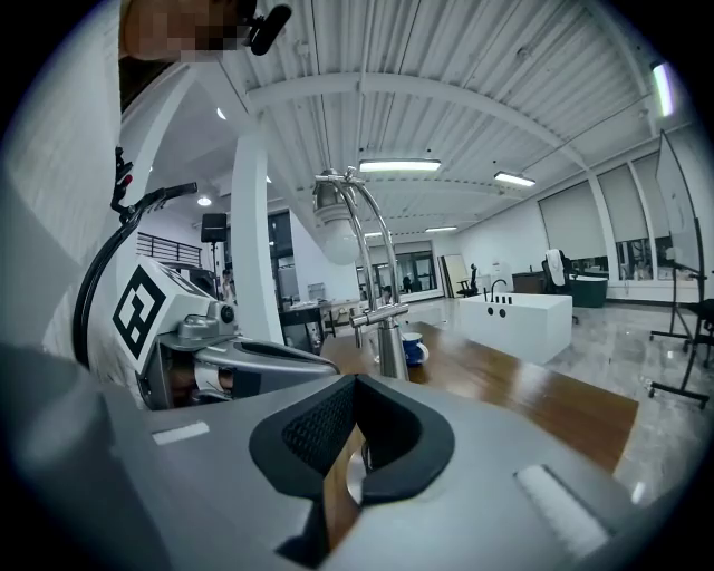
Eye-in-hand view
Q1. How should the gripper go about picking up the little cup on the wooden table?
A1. Approach it gently from a clear side, avoiding the metal stand, and keep it upright in case there is something in it.

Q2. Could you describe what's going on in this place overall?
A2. A gripper with dark padded jaws is held over a wooden surface in a bright, white-walled room with a ribbed ceiling and strip lights. A tall, curved metal fixture rises just beyond the jaws, and a patterned cube is attached to another device on the left. Farther back are a big white tub-like block, office chairs, windows with blinds and a board on a wheeled stand.

Q3. Which has the larger depth value, the surface at 280,361 or the point at 389,340?
A3. the point at 389,340

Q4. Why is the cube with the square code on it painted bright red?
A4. It isn't red; the cube is white with a black pattern.

